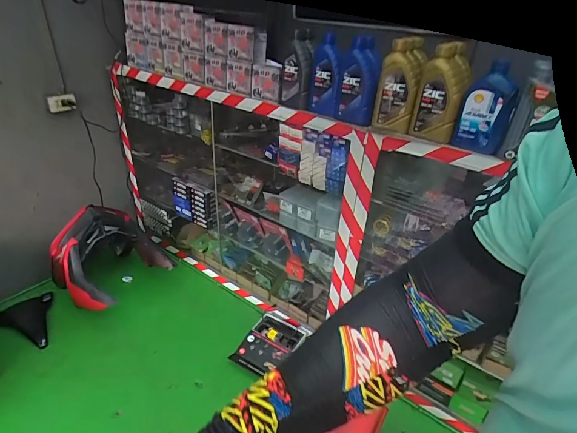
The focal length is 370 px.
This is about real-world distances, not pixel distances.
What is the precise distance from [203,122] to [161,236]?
0.905m

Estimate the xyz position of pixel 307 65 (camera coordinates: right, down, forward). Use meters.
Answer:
(0.064, -0.503, 1.230)

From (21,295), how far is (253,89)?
1540mm

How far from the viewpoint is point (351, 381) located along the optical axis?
0.342 metres

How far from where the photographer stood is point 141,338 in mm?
1841

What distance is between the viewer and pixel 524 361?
260 mm

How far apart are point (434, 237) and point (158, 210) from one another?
5.090 feet

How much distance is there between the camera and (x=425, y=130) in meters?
1.029

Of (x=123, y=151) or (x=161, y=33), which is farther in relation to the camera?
(x=123, y=151)

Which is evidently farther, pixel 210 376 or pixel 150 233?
pixel 150 233

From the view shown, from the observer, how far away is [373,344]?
0.348m

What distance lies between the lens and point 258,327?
5.608ft

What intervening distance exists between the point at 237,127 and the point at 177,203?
2.010ft

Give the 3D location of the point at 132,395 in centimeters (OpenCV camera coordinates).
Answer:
(-64.0, 73.4, 150.9)

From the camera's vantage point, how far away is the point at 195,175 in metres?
1.861

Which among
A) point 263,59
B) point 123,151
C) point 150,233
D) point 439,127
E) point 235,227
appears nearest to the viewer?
point 439,127

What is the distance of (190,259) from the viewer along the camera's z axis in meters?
2.088

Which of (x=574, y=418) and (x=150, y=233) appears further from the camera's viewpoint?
(x=150, y=233)

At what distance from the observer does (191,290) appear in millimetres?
2090

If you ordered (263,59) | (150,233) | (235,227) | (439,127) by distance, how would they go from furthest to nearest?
(150,233) > (235,227) > (263,59) > (439,127)

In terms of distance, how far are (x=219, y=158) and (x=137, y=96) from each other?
52.6 cm

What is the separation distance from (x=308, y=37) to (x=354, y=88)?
0.383m

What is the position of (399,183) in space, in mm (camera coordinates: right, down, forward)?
(372, -110, 1231)
